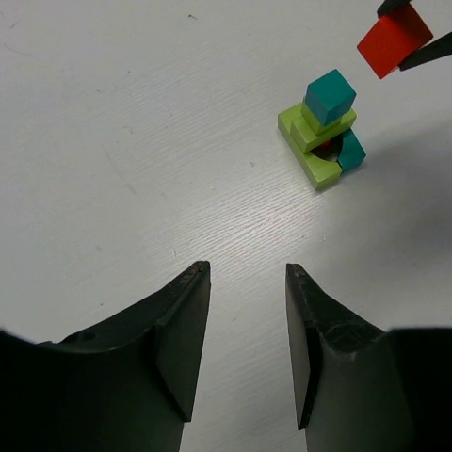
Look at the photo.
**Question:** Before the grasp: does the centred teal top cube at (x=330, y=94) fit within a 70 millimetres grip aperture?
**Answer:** Yes

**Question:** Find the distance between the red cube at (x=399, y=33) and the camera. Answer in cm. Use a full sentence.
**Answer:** The camera is separated from the red cube at (x=399, y=33) by 19.5 centimetres.

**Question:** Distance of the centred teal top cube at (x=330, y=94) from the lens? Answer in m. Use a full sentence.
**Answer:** Along the camera's viewing axis, the centred teal top cube at (x=330, y=94) is 0.261 metres out.

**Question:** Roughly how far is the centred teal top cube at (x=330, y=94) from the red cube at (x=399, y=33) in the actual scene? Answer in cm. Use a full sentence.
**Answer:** In the real scene, the centred teal top cube at (x=330, y=94) and the red cube at (x=399, y=33) are separated by 7.1 centimetres, point to point.

